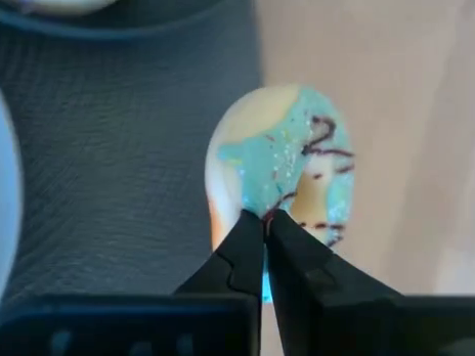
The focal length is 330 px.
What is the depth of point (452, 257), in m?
0.24
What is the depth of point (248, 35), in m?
0.19
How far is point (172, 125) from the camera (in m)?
0.17
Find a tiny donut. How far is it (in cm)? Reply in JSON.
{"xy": [278, 162], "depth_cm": 10.8}
